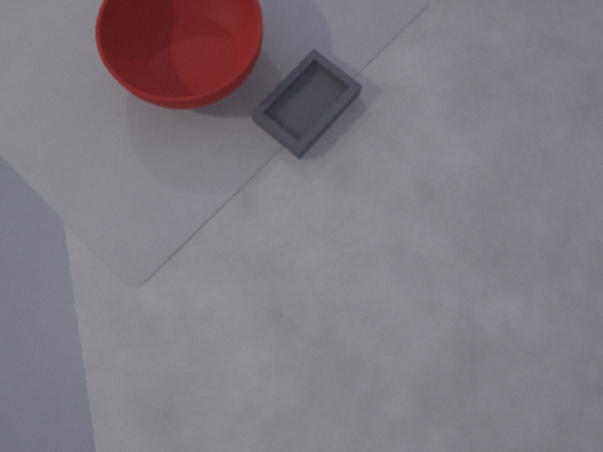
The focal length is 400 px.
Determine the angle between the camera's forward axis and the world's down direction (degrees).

12 degrees

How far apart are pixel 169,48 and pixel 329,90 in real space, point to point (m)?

0.170 m

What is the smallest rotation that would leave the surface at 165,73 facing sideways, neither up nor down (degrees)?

90 degrees

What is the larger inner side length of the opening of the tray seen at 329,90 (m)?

0.076 m

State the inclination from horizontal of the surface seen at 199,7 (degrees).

38 degrees

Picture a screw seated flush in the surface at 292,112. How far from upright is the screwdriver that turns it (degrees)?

0 degrees

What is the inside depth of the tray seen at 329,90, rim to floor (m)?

0.009 m

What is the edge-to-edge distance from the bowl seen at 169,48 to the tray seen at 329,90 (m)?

0.024 m

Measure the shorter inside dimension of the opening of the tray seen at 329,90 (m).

0.046 m

